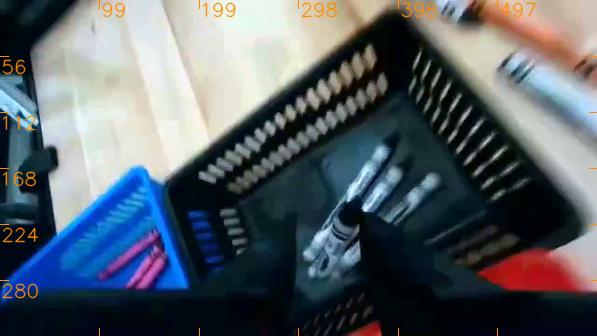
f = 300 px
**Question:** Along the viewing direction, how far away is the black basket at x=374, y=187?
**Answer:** Close to 0.171 m.

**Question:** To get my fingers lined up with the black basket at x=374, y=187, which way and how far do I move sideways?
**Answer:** 0.030 m right, more or less.

